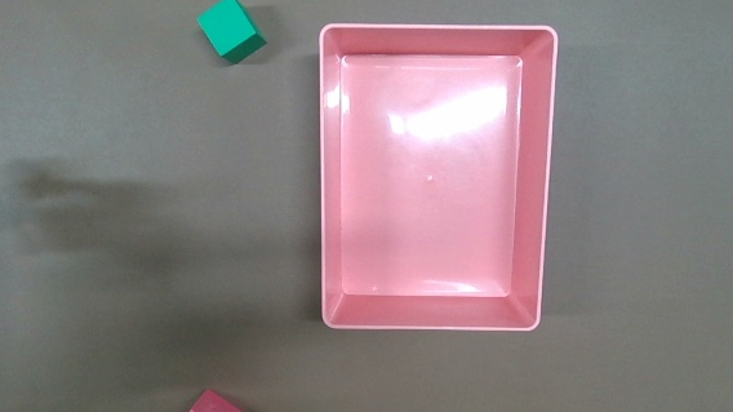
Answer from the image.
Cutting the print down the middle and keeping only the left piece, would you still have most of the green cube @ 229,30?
Yes
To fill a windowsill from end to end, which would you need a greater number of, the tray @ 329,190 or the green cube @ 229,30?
The green cube
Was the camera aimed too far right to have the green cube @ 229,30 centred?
Yes
